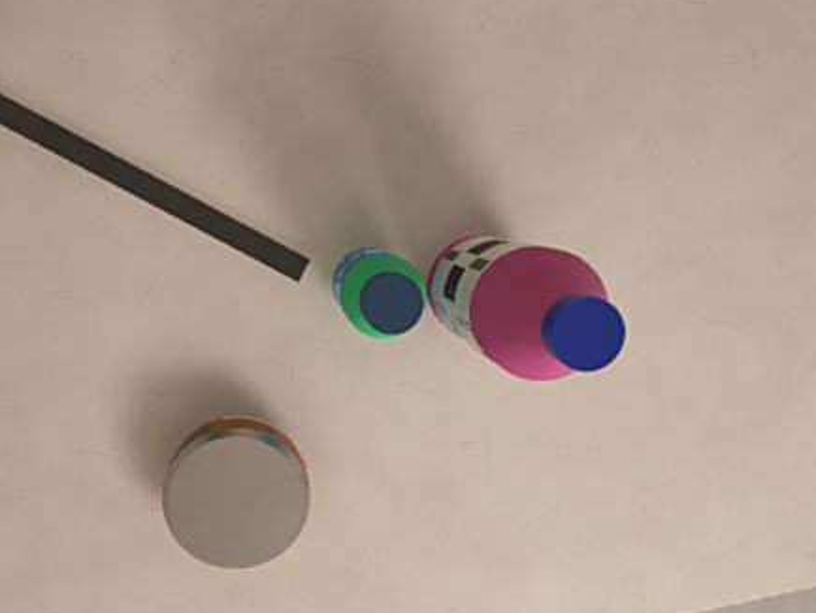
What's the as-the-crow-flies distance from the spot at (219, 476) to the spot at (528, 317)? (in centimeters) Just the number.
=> 21
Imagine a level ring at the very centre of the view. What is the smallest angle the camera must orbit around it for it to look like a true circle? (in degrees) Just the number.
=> 12
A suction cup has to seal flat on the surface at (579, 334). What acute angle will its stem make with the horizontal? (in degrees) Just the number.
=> 90
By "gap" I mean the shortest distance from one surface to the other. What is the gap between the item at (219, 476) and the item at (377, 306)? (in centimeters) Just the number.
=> 8
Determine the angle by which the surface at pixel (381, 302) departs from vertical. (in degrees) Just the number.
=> 90
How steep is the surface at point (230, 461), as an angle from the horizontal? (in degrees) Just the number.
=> 0
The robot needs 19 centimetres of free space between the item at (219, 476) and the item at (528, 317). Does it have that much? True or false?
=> False.
